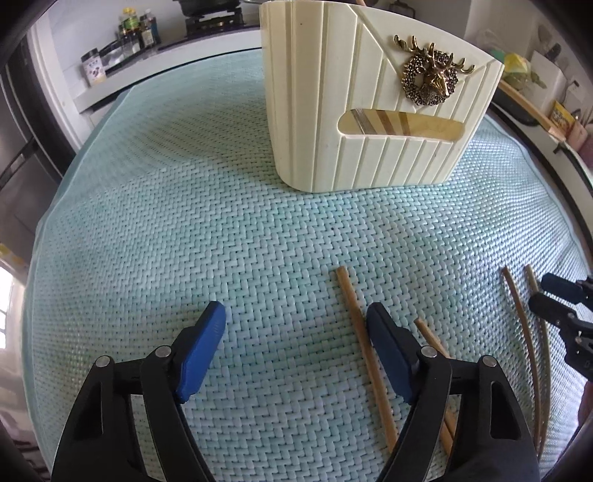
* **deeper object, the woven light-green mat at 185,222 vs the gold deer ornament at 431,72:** The woven light-green mat.
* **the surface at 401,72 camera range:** 8.1 cm.
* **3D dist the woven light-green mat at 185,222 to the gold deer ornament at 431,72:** 18.1 cm.
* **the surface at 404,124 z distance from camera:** 11.3 cm.
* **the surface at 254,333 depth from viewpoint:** 11.6 cm.
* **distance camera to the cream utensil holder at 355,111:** 10.4 cm.
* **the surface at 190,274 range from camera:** 13.1 cm.
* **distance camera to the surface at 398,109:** 10.2 cm.
